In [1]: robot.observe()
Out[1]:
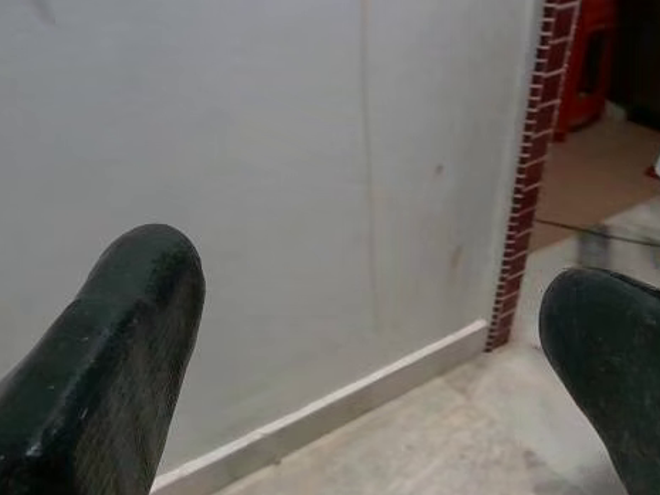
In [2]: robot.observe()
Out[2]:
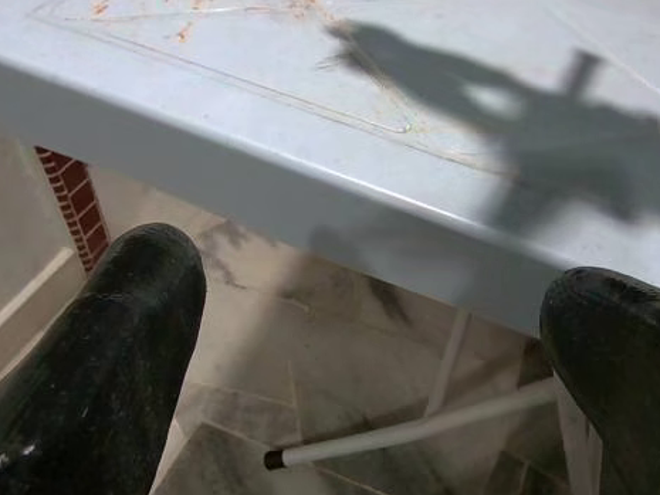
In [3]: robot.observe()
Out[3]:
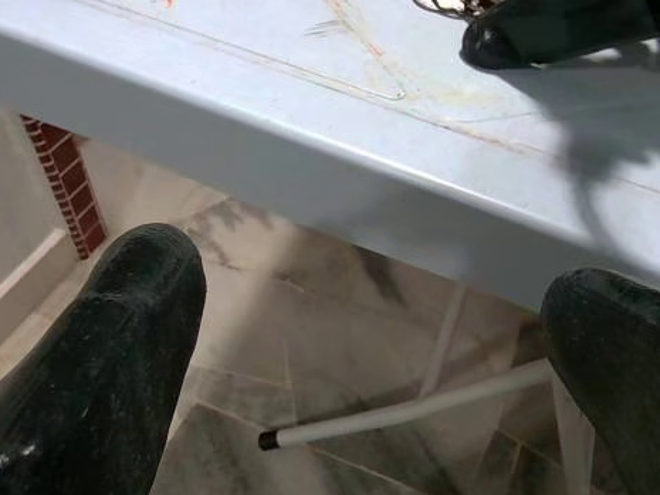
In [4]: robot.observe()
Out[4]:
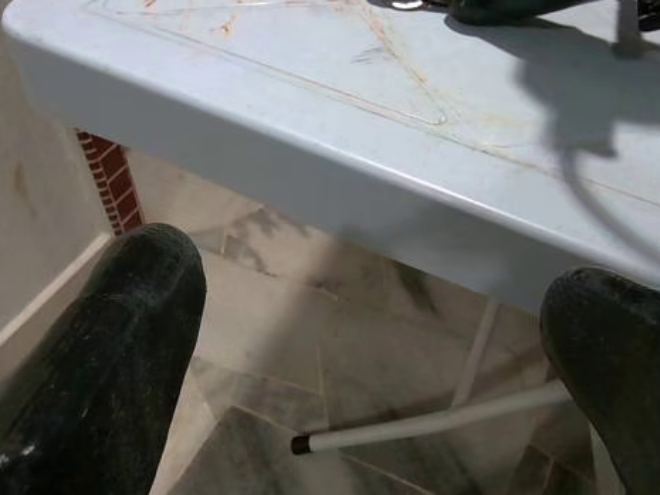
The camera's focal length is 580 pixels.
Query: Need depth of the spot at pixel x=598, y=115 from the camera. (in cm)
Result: 21.9cm
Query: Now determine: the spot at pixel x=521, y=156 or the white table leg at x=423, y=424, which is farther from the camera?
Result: The white table leg at x=423, y=424
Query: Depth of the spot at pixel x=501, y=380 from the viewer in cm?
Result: 91.5cm
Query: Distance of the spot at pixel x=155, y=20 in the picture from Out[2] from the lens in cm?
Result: 24.5cm
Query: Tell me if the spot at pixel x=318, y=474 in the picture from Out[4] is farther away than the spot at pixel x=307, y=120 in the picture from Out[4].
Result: Yep
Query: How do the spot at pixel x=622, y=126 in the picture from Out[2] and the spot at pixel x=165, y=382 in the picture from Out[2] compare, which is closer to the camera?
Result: The spot at pixel x=165, y=382 in the picture from Out[2]
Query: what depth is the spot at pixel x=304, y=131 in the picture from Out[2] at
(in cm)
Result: 20.6cm
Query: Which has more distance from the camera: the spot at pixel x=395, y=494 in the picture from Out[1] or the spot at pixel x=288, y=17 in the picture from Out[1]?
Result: The spot at pixel x=395, y=494 in the picture from Out[1]
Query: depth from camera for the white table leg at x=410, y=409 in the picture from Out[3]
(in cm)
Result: 77.1cm
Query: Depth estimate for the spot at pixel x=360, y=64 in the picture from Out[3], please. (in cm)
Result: 21.3cm
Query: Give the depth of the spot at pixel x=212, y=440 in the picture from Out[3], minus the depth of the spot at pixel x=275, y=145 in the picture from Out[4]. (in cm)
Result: 63.1cm
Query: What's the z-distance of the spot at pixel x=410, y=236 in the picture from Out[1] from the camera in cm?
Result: 91.7cm
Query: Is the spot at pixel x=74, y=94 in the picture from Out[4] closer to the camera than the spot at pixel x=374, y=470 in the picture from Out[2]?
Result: Yep
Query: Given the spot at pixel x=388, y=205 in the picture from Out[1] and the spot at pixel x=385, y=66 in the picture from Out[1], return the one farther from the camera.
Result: The spot at pixel x=388, y=205 in the picture from Out[1]
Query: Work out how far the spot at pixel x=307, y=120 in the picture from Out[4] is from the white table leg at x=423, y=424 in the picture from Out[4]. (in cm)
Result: 66.4cm
